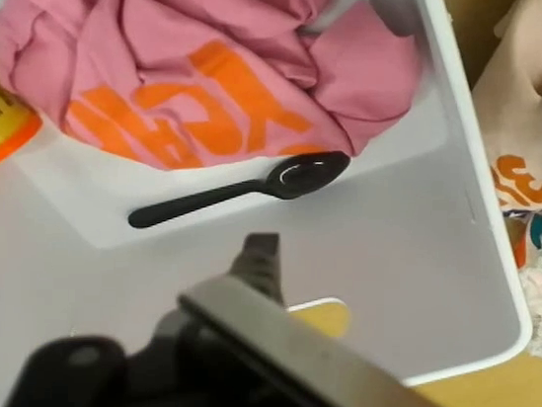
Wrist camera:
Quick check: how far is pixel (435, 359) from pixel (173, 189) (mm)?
211 millimeters

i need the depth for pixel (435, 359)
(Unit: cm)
36.9 centimeters

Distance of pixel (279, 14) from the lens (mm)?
365 millimeters

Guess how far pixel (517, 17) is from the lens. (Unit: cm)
34.8 centimeters

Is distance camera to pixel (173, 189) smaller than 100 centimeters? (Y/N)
Y

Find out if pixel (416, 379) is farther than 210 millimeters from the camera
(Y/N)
Y

